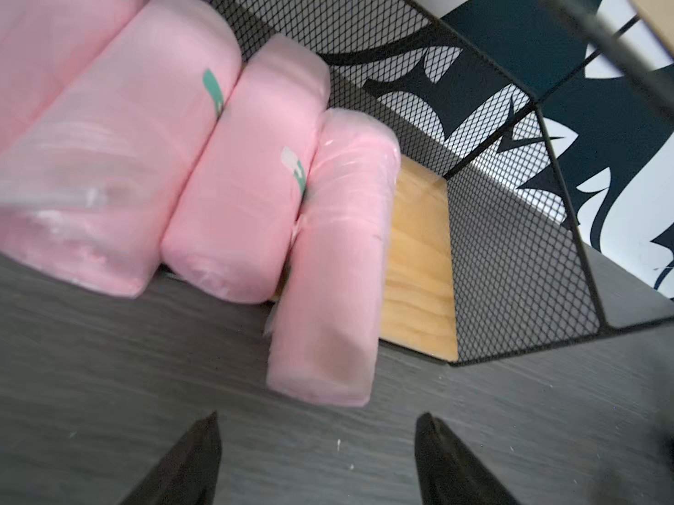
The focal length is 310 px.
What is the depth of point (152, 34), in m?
0.13
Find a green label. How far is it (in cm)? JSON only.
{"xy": [211, 82], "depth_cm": 14.3}
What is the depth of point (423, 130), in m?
0.36
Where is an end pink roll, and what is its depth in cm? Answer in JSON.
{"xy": [326, 318], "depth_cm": 12.3}
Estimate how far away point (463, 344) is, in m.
0.21
